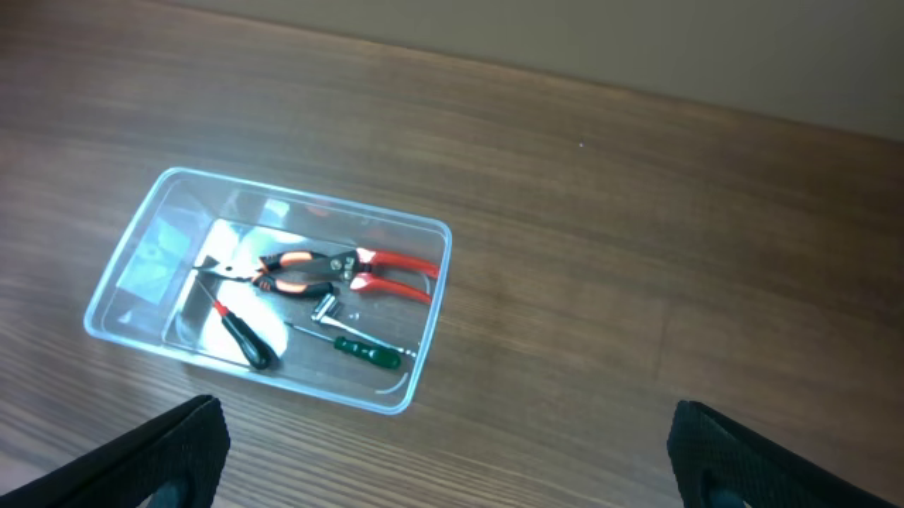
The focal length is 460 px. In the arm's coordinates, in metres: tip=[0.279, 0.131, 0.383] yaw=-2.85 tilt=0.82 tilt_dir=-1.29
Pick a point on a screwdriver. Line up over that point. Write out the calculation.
Screwdriver: at (382, 357)
Going straight down, the gripper lands at: (446, 438)
Offset right in the image ≈ -0.068 m
Offset up in the image ≈ 0.079 m
Image right, in the arm's axes = (cos(yaw), sin(yaw)) = (cos(-2.85), sin(-2.85)) = (-0.958, -0.287)
Image up, in the arm's axes = (-sin(yaw), cos(yaw)) = (0.287, -0.958)
Move = offset right * image right + offset up * image up = -0.068 * (-0.958, -0.287) + 0.079 * (0.287, -0.958) = (0.088, -0.056) m
Goal = tip + move = (0.279, 0.131) + (0.088, -0.056) = (0.367, 0.075) m
Length of the move = sqrt(0.088^2 + (-0.056)^2) = 0.104 m
Lined up before moving (within 0.02 m)? 0.104 >= 0.02, so no
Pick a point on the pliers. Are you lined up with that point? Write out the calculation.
Pliers: at (349, 265)
Going straight down, the gripper lands at: (446, 438)
Offset right in the image ≈ -0.109 m
Offset up in the image ≈ 0.178 m
Image right, in the arm's axes = (cos(yaw), sin(yaw)) = (cos(-2.85), sin(-2.85)) = (-0.958, -0.287)
Image up, in the arm's axes = (-sin(yaw), cos(yaw)) = (0.287, -0.958)
Move = offset right * image right + offset up * image up = -0.109 * (-0.958, -0.287) + 0.178 * (0.287, -0.958) = (0.156, -0.139) m
Goal = tip + move = (0.279, 0.131) + (0.156, -0.139) = (0.435, -0.008) m
Length of the move = sqrt(0.156^2 + (-0.139)^2) = 0.209 m
Lined up (within 0.02 m)? 0.209 >= 0.02, so no
